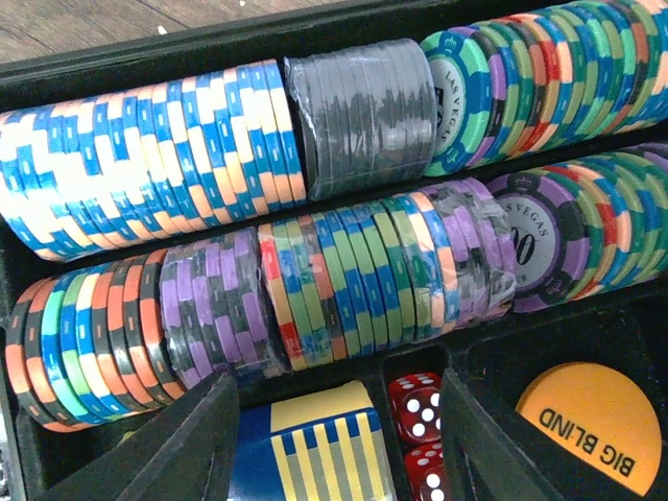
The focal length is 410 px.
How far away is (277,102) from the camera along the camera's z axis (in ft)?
0.311

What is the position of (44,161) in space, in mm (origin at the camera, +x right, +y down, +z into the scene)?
(-64, -20, 90)

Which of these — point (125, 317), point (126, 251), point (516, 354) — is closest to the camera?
point (125, 317)

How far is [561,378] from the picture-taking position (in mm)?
130

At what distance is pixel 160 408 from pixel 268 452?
0.034 m

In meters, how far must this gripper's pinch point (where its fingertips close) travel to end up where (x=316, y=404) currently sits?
0.007

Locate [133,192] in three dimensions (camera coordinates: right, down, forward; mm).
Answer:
(-46, -13, 94)

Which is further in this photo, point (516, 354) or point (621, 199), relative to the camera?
point (516, 354)

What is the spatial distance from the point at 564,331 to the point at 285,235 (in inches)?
4.00

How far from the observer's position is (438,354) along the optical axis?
0.383 feet

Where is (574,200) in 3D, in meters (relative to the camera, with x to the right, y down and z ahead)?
(0.062, -0.013, 0.103)

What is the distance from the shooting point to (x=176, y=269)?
3.72 inches

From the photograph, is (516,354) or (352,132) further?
(516,354)

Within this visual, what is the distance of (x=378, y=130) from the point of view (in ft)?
0.330

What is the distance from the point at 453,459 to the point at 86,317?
0.280 feet

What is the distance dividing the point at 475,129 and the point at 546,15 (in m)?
0.038

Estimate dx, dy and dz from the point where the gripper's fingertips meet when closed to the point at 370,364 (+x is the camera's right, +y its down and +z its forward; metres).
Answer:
(0.009, -0.003, 0.017)

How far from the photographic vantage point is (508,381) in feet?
0.435

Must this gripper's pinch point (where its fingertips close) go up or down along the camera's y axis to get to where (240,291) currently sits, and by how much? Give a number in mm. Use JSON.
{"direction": "up", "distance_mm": 25}

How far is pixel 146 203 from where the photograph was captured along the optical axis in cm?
9.6

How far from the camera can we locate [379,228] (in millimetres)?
97

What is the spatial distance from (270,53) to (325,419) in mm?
96

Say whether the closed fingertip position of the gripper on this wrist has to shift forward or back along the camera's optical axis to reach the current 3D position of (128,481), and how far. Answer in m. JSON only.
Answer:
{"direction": "back", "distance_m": 0.043}

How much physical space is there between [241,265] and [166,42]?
65mm

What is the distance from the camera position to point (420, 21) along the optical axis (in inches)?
4.53

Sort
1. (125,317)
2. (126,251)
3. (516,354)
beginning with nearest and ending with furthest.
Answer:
1. (125,317)
2. (126,251)
3. (516,354)
